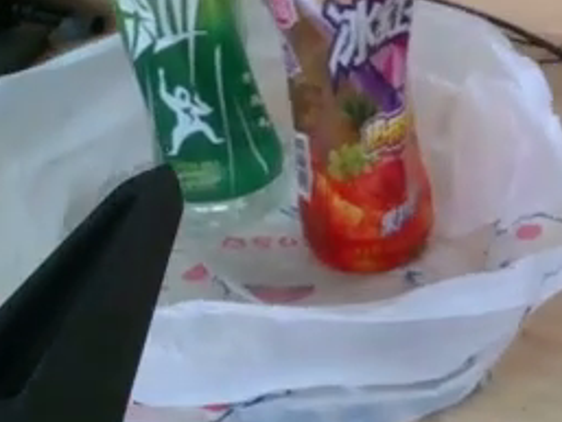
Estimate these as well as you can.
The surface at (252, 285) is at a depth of 0.340 m.
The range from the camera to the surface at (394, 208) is 0.318 m.
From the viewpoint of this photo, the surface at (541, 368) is 0.268 m away.
